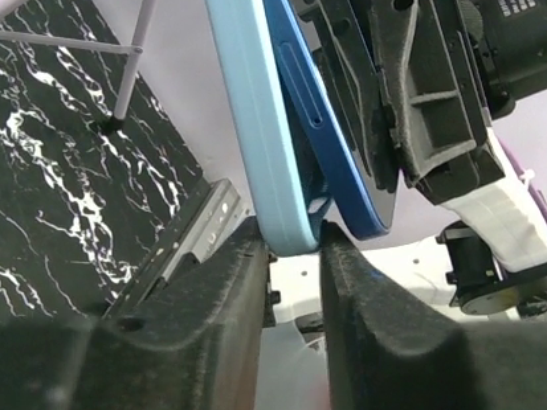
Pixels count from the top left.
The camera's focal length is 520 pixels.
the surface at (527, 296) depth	20.4 inches
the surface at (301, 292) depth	21.6 inches
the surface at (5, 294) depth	18.2 inches
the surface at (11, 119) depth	20.7 inches
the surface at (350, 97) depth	7.0 inches
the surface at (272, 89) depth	4.5 inches
